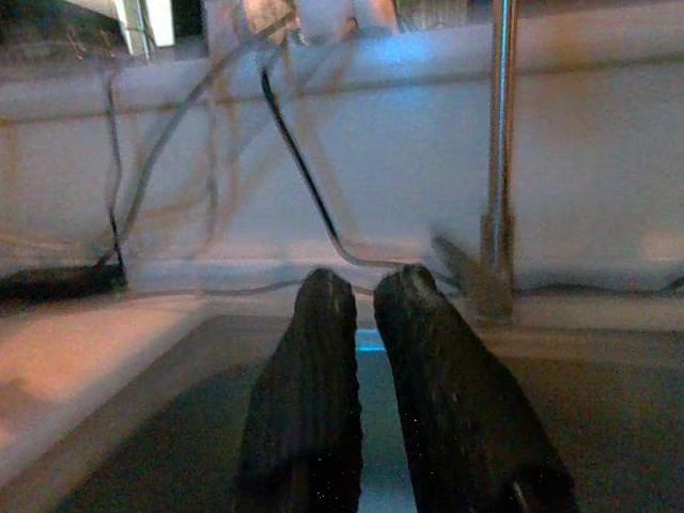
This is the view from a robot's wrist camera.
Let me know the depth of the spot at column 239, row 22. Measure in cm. The depth is 37.8 centimeters.
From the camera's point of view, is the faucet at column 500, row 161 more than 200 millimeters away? Yes.
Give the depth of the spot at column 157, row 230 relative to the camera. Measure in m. Looks like 0.469 meters.
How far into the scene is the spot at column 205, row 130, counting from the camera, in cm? It's about 41.4 centimeters away.
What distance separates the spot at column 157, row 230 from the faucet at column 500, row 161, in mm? Looks like 357 millimeters.
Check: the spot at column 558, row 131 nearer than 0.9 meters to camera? Yes.
